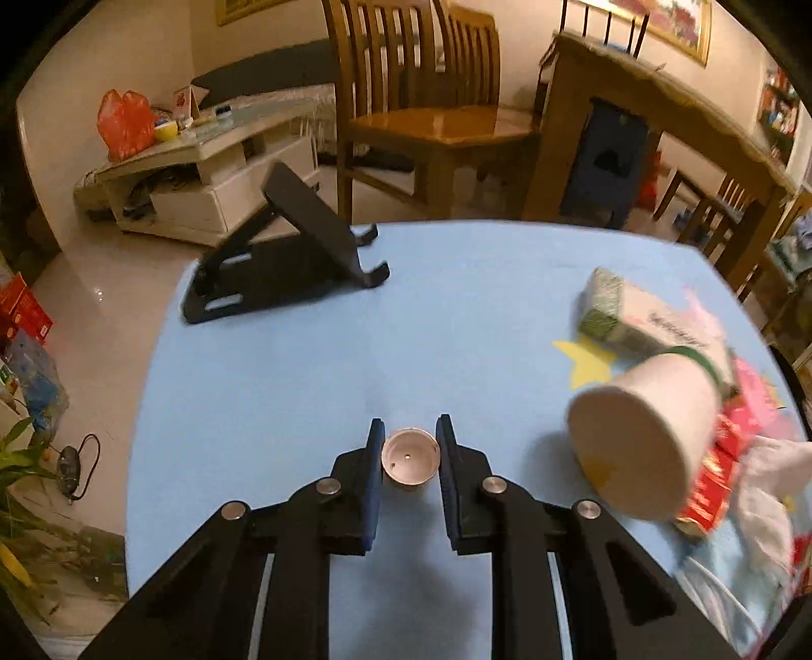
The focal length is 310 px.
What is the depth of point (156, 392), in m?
0.16
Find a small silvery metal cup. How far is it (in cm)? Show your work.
Pixel: (408, 459)
Edges: (410, 427), (410, 486)
Span in pixels = 486 - 427 = 59 px
Physical span: about 2.1 cm
Distance from the camera = focal length * physical span / span in pixels = 310 * 2.1 / 59 = 11.0 cm
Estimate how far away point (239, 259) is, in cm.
21.0
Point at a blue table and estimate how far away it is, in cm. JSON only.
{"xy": [304, 366], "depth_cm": 17.3}
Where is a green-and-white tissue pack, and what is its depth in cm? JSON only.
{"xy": [645, 315], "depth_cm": 17.6}
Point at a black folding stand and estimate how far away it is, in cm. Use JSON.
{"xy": [284, 259], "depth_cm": 20.8}
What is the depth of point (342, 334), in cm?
18.8
